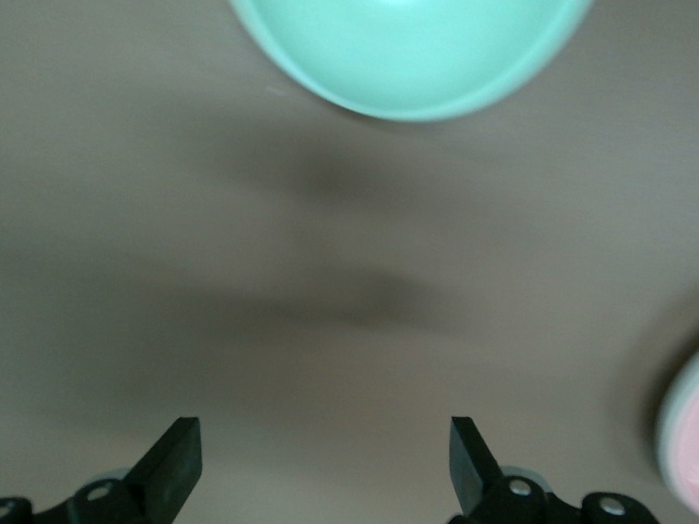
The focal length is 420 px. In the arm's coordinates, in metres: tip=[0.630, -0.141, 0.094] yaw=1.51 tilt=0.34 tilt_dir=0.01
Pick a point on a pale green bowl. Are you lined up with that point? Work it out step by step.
Pale green bowl: pixel (387, 59)
Spot straight below the gripper: (331, 295)
Error right in the picture ≈ 0.031 m
Error up in the picture ≈ 0.131 m
Picture right, in the arm's axes = (cos(yaw), sin(yaw)) = (cos(1.51), sin(1.51)) = (0.061, 0.998)
Picture up, in the arm's axes = (-sin(yaw), cos(yaw)) = (-0.998, 0.061)
Move = error right * picture right + error up * picture up = 0.031 * (0.061, 0.998) + 0.131 * (-0.998, 0.061) = (-0.129, 0.039) m
Goal = tip + move = (0.630, -0.141) + (-0.129, 0.039) = (0.501, -0.102) m
Distance to move = sqrt((-0.129)^2 + 0.039^2) = 0.135 m
Lined up (within 0.02 m)? 0.135 >= 0.02, so no
